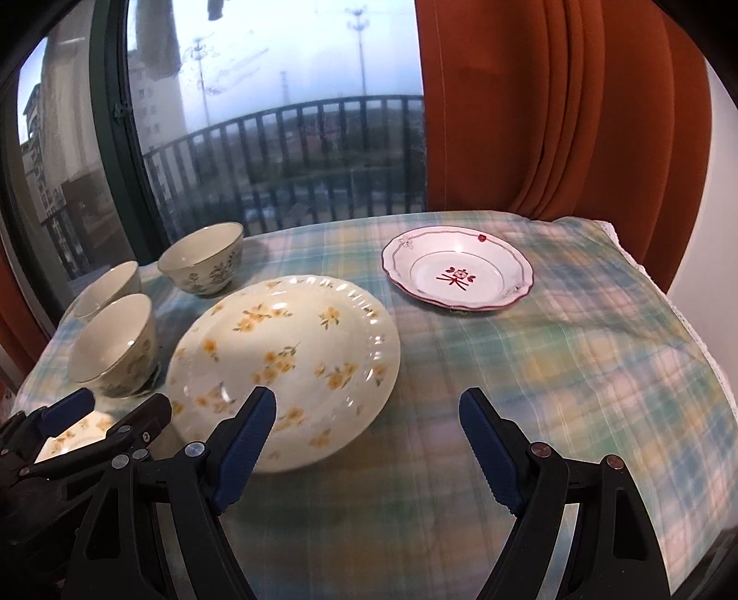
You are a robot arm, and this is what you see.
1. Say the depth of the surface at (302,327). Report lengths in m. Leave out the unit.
0.267
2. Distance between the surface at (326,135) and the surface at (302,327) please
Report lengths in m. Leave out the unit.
0.443
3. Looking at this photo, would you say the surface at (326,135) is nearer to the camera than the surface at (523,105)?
no
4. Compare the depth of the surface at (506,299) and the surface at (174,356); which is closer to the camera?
surface at (174,356)
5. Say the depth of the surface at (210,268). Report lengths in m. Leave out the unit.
0.283
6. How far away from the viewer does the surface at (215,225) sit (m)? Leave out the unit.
0.349
